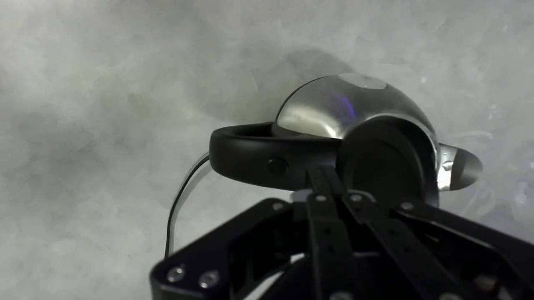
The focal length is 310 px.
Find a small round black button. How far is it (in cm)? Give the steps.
Location: (277, 166)
Opposite edges: (267, 166), (288, 166)
Size in pixels = 288 - 267 = 21 px
Real size ~ 1.5 cm
Depth = focal length * real size / size in pixels = 310 * 1.5 / 21 = 22.1 cm
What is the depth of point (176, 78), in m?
0.433
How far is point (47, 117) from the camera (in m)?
0.448
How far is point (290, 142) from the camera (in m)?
0.217
